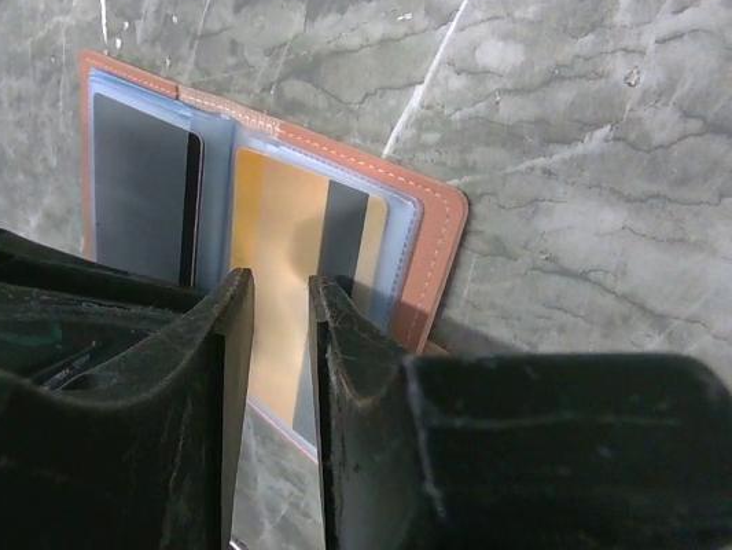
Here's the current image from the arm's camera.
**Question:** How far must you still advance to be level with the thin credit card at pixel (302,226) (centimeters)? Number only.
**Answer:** 1.4

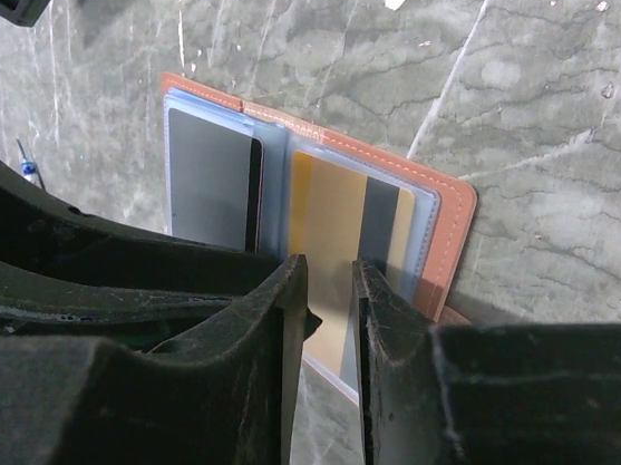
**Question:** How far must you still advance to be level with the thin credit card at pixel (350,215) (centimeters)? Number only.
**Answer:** 1.4

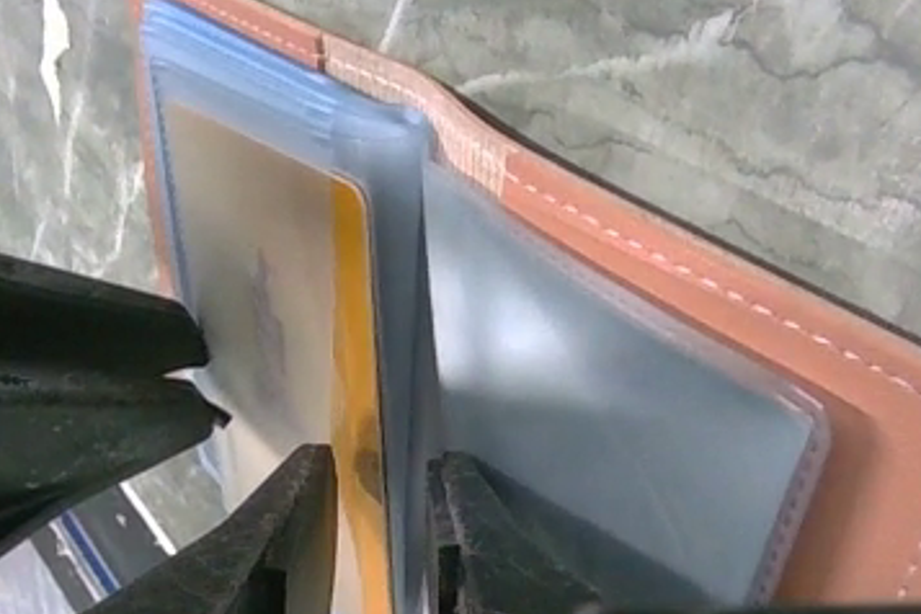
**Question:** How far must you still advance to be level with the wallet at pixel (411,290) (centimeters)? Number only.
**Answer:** 1.4

